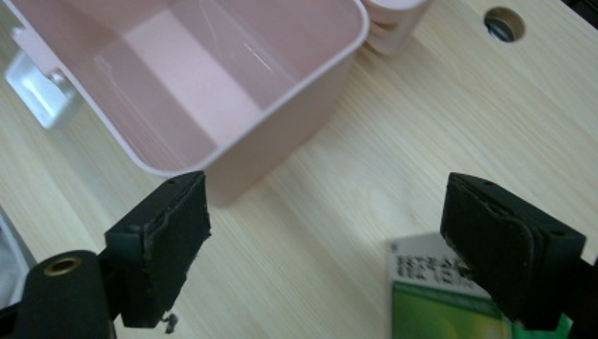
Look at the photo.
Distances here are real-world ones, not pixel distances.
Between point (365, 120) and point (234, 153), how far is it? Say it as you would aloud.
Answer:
Seventeen centimetres.
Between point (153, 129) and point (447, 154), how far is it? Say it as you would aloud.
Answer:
Twenty-eight centimetres.
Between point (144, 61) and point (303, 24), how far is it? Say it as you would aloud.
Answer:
Seventeen centimetres.
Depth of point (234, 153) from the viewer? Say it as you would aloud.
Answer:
Seventeen centimetres.
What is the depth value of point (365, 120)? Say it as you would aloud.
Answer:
Thirty centimetres.
